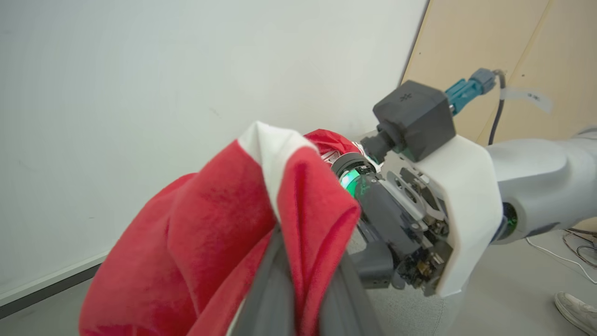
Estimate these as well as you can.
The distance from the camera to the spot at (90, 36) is 420 millimeters.
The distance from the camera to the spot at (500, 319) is 753 millimeters.
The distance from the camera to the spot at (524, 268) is 979 millimeters.
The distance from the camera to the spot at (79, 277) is 592 millimeters.
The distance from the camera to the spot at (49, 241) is 510 millimeters.
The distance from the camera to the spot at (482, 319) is 753 millimeters.
